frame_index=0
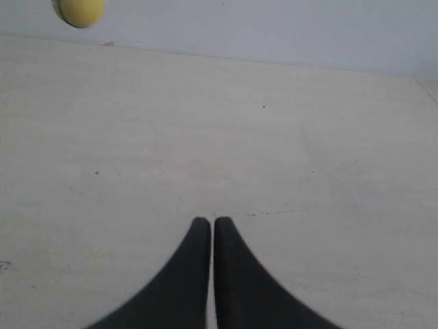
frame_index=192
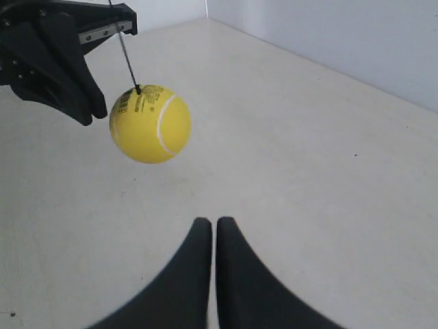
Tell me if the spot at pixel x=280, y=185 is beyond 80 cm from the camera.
no

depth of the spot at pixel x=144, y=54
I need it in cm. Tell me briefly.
The spot at pixel x=144, y=54 sits about 76 cm away.

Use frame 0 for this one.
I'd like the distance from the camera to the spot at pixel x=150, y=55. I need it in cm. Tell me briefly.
63 cm or so.

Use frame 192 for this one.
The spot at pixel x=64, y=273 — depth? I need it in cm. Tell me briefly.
Somewhere near 28 cm.

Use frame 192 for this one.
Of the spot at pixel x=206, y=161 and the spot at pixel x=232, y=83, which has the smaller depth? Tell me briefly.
The spot at pixel x=206, y=161 is in front.

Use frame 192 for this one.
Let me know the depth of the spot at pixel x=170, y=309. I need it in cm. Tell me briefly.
That's 6 cm.

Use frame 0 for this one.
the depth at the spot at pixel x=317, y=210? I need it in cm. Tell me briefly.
Close to 35 cm.

